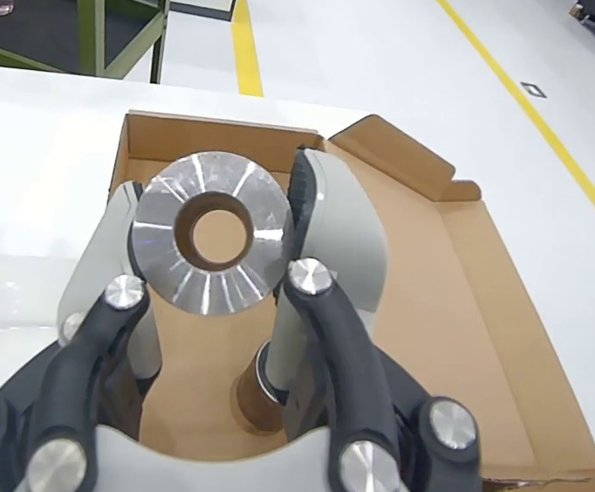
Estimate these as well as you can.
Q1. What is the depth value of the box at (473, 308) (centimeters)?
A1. Somewhere near 50 centimeters.

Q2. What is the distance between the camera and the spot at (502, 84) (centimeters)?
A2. Around 217 centimeters.

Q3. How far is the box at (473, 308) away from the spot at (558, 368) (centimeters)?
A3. My estimate is 10 centimeters.

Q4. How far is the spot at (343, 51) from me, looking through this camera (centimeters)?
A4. It's 188 centimeters away.

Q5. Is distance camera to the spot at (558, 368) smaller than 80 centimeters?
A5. yes

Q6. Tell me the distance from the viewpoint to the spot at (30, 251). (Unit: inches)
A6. Its depth is about 14 inches.

